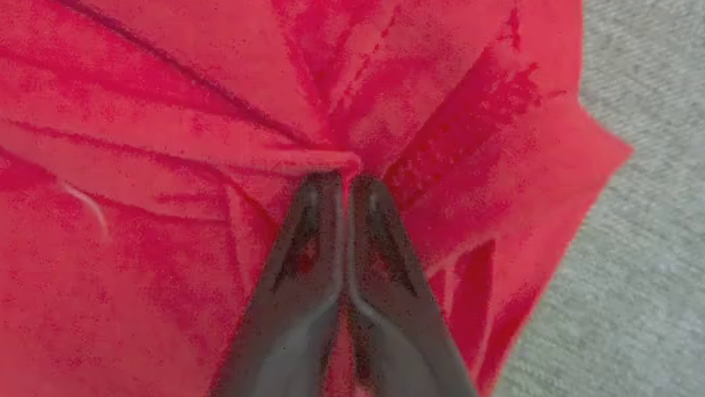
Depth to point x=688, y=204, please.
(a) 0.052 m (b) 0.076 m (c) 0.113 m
(c)

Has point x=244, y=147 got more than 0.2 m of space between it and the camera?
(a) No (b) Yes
(a)

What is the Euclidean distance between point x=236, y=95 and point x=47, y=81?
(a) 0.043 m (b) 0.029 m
(b)

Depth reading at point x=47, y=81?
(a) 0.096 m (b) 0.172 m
(a)

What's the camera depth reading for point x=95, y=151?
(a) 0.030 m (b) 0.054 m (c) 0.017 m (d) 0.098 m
(d)

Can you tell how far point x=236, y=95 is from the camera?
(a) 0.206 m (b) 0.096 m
(b)

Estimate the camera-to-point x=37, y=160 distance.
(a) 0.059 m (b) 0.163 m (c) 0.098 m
(c)

